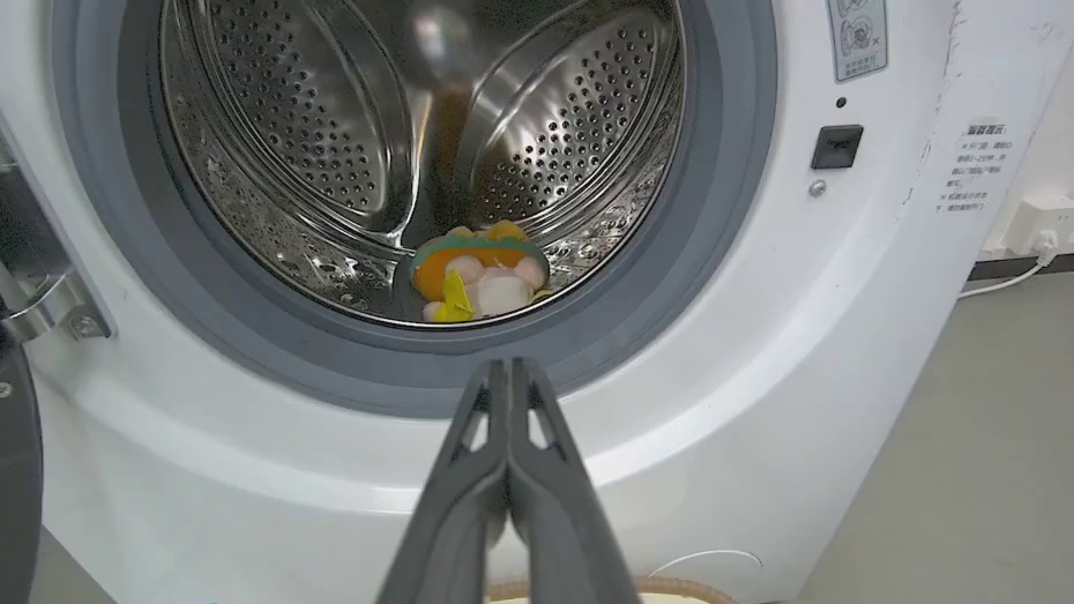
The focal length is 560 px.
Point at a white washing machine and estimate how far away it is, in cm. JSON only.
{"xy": [735, 111], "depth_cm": 26.8}
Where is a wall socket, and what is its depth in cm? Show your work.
Pixel: (1048, 211)
Opposite edges: (1027, 255), (1058, 197)
Apparent size = sqrt((1058 - 1027)^2 + (255 - 197)^2) = 66 px
Actual size ≈ 10.5 cm
Distance from the camera = focal length * actual size / apparent size = 560 * 10.5 / 66 = 89.1 cm
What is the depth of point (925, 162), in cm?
27.2
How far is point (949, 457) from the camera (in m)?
0.71
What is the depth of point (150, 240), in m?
0.29
